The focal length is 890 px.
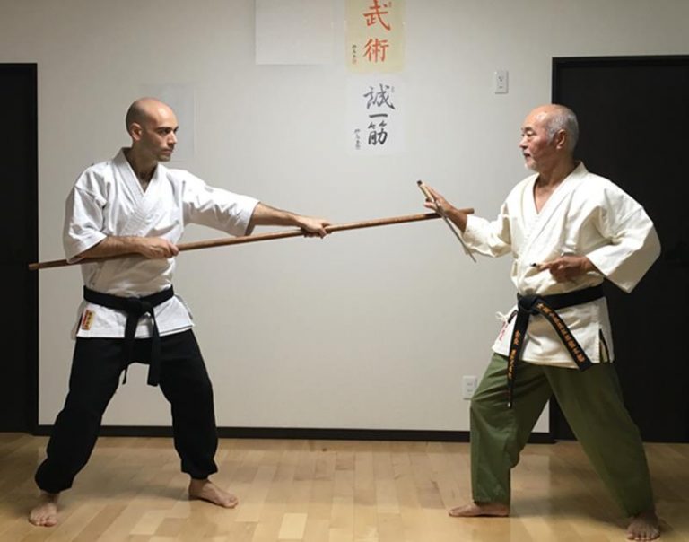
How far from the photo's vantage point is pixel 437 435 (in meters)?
4.43

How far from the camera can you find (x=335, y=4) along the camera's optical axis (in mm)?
4371

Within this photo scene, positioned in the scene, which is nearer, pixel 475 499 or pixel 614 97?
pixel 475 499

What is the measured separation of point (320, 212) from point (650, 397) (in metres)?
1.89

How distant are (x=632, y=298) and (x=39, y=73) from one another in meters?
3.16

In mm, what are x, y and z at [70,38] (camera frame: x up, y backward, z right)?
(1157, -4434, -1362)

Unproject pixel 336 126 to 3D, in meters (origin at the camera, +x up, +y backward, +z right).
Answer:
(0.71, -4.41, -0.04)

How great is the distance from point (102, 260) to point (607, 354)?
5.85 feet

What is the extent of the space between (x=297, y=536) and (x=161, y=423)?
172 centimetres

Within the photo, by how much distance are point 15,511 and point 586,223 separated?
2.26m

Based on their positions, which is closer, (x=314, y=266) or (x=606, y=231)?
(x=606, y=231)

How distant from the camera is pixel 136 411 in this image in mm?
4496

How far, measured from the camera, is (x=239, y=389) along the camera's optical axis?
4.48 m

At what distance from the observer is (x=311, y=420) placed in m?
4.47

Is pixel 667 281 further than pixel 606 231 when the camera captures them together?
Yes

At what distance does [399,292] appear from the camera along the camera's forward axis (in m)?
4.43

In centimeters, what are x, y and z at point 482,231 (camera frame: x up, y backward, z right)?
(15, -333, 51)

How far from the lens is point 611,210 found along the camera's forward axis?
2971 mm

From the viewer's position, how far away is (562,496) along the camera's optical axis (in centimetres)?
346

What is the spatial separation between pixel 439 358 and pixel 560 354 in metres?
1.45

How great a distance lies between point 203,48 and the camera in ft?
14.5
